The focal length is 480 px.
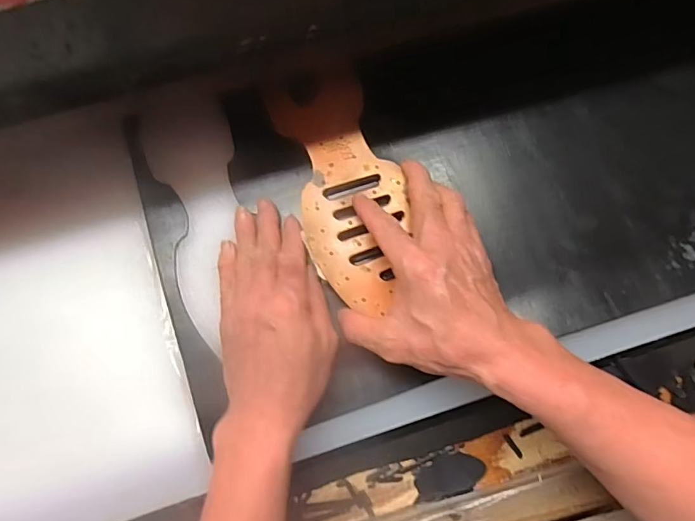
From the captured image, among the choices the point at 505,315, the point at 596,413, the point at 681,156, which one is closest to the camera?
the point at 596,413

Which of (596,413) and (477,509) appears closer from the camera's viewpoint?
(596,413)

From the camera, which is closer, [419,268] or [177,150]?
[419,268]

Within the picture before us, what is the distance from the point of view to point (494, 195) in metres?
0.402

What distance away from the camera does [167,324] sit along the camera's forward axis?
382 mm

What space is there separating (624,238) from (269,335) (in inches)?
11.81

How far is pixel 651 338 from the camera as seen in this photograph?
381mm

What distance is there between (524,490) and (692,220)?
0.260 metres

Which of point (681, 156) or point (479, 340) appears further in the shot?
point (681, 156)

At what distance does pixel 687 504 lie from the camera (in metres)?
0.276

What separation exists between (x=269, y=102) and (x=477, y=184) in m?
0.189

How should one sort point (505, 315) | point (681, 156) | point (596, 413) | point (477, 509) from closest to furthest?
point (596, 413) → point (505, 315) → point (477, 509) → point (681, 156)

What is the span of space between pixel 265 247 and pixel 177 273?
0.268ft

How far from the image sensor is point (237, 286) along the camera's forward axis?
14.48 inches

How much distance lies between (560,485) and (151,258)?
1.220 ft

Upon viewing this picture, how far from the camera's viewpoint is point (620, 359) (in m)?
0.392

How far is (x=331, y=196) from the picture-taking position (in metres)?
0.383

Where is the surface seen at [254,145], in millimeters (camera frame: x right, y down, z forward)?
(-81, -99, 415)

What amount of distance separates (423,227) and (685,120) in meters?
0.273

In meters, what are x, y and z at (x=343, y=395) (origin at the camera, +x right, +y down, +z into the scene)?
(-0.004, 0.104, 0.365)

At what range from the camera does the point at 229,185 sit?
0.409 metres

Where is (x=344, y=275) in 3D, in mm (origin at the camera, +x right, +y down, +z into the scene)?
(-2, 12, 366)

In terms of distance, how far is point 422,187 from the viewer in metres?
0.358
